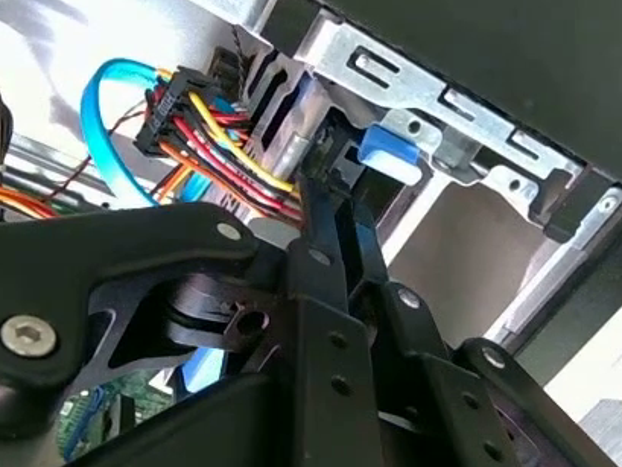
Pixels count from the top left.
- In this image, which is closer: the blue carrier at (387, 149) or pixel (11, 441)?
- pixel (11, 441)
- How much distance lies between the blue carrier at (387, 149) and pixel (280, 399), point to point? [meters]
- 0.089 meters
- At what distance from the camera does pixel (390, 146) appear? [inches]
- 6.2 inches
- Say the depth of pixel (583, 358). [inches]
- 17.6 inches
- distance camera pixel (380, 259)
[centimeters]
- 14.1 centimeters
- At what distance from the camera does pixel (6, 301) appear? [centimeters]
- 7.1 centimeters
